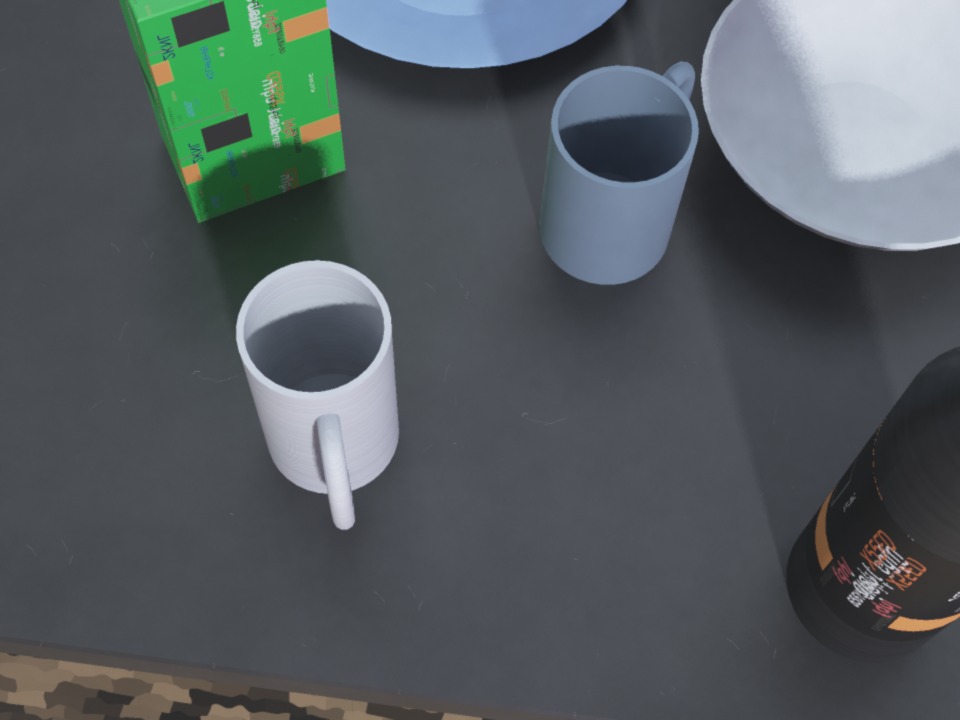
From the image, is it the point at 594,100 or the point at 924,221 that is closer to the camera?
the point at 594,100

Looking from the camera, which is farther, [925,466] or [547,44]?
[547,44]

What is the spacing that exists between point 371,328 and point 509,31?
240 millimetres

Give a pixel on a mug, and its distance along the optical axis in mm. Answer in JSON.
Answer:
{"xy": [618, 146], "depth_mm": 741}

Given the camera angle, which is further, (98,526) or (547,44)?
(547,44)

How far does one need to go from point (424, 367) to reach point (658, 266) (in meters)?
0.138

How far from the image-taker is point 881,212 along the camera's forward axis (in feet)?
2.483

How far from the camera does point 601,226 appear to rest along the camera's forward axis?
2.255 ft

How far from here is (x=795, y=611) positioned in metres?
0.665

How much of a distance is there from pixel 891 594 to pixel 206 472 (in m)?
0.327

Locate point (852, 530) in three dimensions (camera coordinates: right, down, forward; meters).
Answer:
(0.151, 0.069, 0.568)

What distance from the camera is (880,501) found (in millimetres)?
533

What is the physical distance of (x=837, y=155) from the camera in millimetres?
773

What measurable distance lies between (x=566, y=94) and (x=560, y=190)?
0.046 metres

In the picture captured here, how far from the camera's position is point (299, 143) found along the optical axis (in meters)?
0.725

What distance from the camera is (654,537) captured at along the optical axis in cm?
68.0

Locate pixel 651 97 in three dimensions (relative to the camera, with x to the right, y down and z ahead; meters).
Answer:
(0.085, -0.130, 0.695)

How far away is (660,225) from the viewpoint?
700 millimetres
